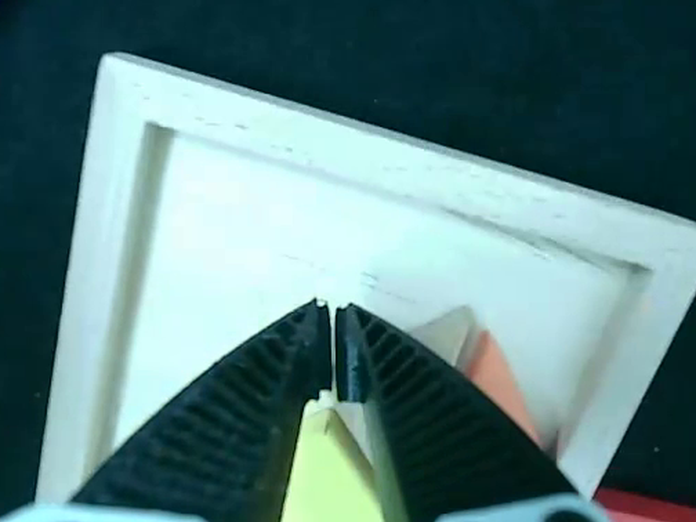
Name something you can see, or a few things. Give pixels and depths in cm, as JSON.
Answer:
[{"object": "square wooden tray", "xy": [394, 152], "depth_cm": 12.2}]

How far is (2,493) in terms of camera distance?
0.166m

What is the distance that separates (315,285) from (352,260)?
0.033 ft

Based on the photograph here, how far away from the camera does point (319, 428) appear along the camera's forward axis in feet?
0.472

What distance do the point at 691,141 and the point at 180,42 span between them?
4.09 inches

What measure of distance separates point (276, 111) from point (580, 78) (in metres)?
0.060

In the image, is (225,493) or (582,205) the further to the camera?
(582,205)

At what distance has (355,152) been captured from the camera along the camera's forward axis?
0.404 feet

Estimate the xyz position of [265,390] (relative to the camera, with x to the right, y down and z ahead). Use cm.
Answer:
(-1.4, 2.1, 10.5)

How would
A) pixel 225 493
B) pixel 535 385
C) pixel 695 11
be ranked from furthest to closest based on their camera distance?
pixel 535 385, pixel 695 11, pixel 225 493

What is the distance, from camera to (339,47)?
0.123m

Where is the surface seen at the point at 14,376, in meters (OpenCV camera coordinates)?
(-0.080, 0.027, 0.155)

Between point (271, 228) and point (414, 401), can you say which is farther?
point (271, 228)

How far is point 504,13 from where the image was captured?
118 millimetres

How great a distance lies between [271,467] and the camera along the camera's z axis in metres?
0.093

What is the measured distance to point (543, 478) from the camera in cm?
8.6

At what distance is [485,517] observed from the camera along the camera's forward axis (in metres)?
0.079

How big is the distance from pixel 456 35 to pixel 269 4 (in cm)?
3.7
